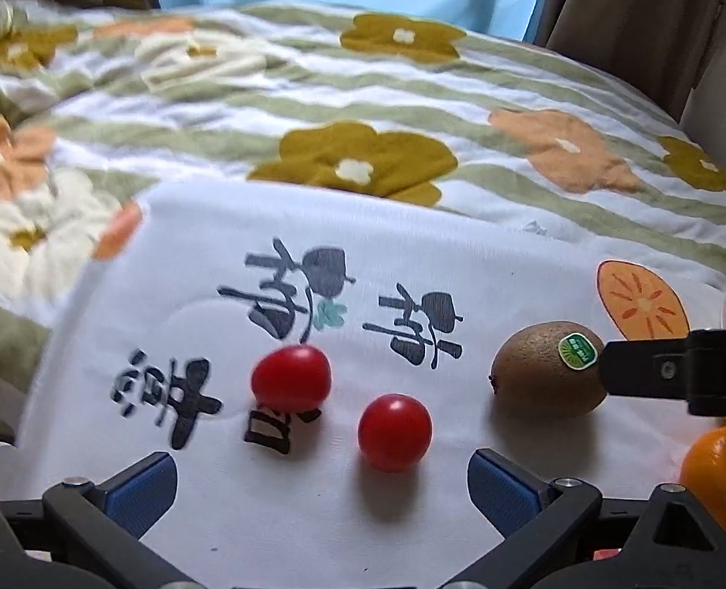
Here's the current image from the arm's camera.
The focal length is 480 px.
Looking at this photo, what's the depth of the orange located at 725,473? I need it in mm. 173 mm
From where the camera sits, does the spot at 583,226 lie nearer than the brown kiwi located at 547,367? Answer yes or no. no
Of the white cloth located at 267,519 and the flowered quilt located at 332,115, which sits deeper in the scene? the flowered quilt
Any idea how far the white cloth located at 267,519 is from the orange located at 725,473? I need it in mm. 220 mm
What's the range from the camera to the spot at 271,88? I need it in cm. 79.1 cm
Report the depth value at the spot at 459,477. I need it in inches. 7.9 in
